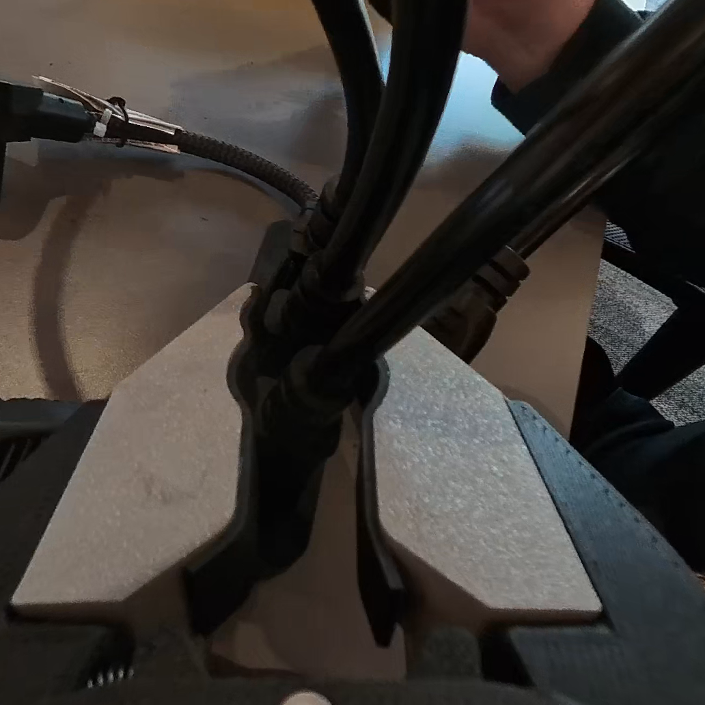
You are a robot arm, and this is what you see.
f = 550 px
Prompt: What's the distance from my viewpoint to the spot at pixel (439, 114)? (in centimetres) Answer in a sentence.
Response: In this image, the depth of the spot at pixel (439, 114) is roughly 7.4 cm.

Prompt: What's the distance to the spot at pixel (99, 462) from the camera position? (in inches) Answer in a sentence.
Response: Seen from the camera, the spot at pixel (99, 462) lies at a depth of 3.1 in.

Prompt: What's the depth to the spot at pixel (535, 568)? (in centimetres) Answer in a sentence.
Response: From the lens, the spot at pixel (535, 568) is about 7.0 cm away.

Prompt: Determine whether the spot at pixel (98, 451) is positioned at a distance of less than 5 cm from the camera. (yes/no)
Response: no

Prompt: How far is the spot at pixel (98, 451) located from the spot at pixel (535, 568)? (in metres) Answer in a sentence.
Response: The distance of the spot at pixel (98, 451) from the spot at pixel (535, 568) is about 0.063 m.

